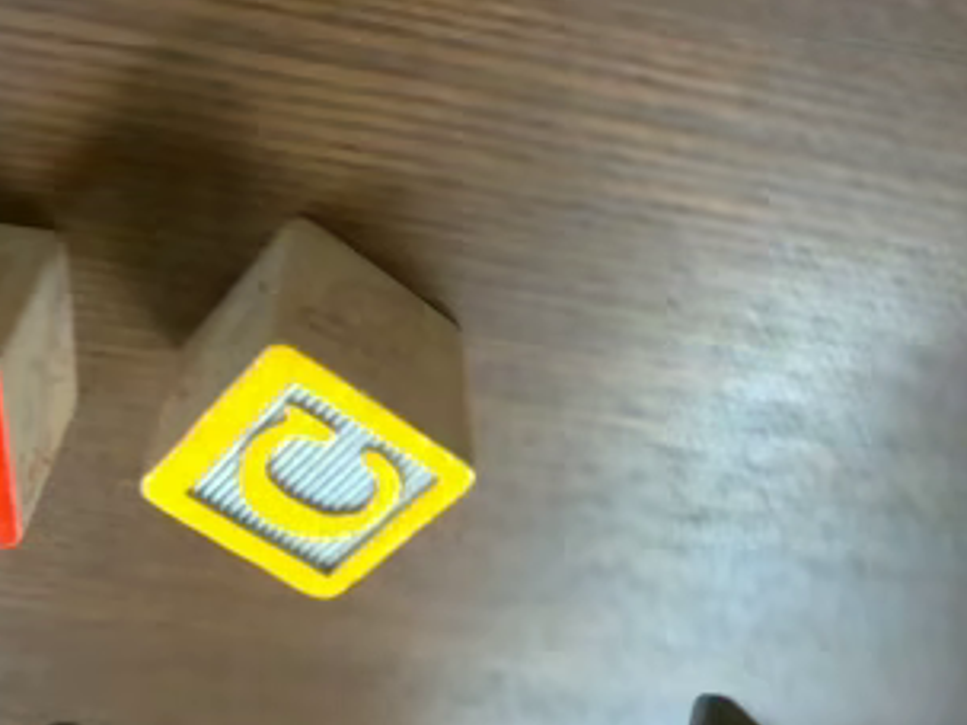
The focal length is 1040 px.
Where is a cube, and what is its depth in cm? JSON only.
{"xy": [314, 435], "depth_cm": 11.8}
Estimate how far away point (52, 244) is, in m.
0.135
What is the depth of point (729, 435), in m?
0.156
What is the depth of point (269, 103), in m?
0.127
